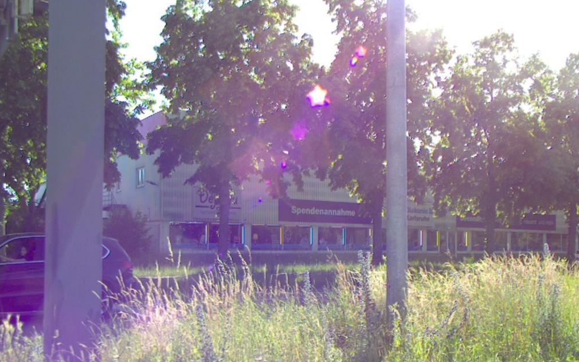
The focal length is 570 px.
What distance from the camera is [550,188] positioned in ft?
117

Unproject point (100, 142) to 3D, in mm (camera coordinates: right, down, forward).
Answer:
(-1803, -352, 5288)

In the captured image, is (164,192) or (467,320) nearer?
(467,320)

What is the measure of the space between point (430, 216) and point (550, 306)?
42773 mm

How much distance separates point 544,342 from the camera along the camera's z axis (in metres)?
5.89

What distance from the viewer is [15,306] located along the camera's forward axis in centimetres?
1028

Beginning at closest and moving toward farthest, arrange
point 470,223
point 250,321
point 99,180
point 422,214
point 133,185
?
point 250,321 → point 99,180 → point 133,185 → point 422,214 → point 470,223

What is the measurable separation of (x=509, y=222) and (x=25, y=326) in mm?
51620

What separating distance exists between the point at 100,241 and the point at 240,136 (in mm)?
22018

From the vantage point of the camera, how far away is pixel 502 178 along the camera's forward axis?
39.3 metres

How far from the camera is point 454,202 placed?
40660 millimetres

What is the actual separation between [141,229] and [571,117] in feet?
105

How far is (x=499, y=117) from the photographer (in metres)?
39.9

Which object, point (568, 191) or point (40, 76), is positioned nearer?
point (40, 76)

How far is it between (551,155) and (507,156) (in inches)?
95.5

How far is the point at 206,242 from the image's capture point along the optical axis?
3547 centimetres

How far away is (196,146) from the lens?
27.0m

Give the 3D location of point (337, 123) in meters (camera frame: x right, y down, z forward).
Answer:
(1.96, -2.31, 24.75)

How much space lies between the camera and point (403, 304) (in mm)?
5713

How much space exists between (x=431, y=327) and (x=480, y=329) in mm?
768

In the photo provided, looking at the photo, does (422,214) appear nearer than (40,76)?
No

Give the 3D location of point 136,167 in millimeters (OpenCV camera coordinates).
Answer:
(-10174, -871, 37107)

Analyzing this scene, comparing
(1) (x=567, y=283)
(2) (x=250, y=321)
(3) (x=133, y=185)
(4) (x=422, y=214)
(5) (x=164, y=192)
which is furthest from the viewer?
(4) (x=422, y=214)
